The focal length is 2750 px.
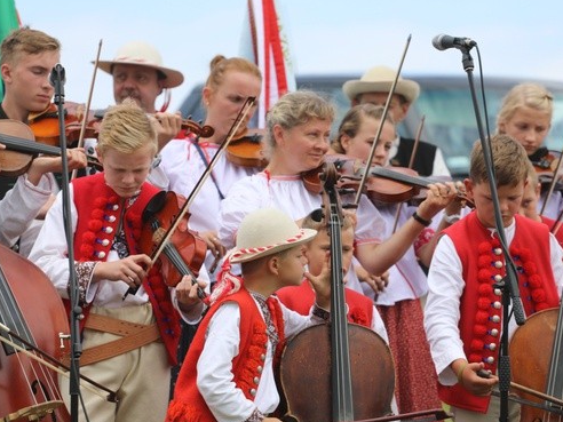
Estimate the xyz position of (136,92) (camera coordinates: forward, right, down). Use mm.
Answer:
(13671, -719, -591)

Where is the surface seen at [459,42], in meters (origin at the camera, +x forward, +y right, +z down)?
(8.93, 0.58, -0.55)

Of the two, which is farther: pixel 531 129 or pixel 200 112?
pixel 200 112

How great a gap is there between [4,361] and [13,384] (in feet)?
0.31

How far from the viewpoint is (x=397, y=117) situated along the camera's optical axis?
13762mm

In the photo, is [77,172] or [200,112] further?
[200,112]

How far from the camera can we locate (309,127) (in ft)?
36.6

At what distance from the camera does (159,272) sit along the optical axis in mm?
10232

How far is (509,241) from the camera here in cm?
1077

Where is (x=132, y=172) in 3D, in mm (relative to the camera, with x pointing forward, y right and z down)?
(10103, -548, -143)

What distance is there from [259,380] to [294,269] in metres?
0.46

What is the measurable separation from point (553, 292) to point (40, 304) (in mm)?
2481

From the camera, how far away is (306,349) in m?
9.17

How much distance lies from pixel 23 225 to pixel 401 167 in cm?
289

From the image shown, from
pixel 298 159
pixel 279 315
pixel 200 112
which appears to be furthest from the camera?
pixel 200 112

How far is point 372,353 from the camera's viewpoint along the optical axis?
9.35m

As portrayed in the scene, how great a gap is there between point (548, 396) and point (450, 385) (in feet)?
3.20

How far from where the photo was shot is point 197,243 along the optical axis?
10028mm

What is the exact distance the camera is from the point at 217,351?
344 inches

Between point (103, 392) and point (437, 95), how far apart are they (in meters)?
8.85

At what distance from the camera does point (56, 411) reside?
862 centimetres

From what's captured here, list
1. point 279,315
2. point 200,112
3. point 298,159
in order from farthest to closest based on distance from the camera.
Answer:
point 200,112, point 298,159, point 279,315

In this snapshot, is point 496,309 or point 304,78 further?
point 304,78
